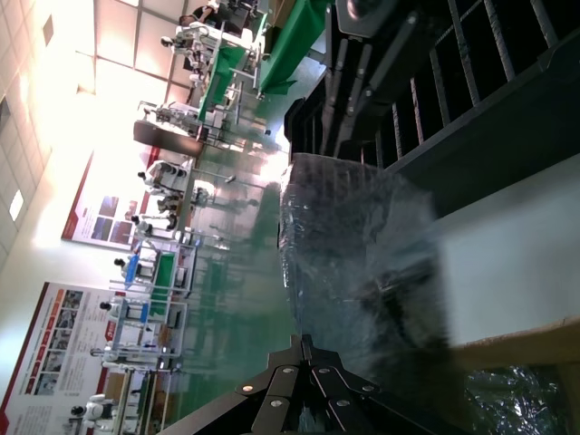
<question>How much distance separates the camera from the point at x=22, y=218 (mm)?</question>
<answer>~6904 millimetres</answer>
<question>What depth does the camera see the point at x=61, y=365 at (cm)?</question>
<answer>~658.6 centimetres</answer>
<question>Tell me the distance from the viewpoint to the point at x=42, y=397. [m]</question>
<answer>~6.342 metres</answer>
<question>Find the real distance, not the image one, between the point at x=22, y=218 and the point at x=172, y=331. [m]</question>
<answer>~3.721 metres</answer>
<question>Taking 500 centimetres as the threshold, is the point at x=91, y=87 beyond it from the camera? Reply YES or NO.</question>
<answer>YES</answer>
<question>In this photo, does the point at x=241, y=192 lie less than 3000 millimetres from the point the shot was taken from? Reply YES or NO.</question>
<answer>NO</answer>
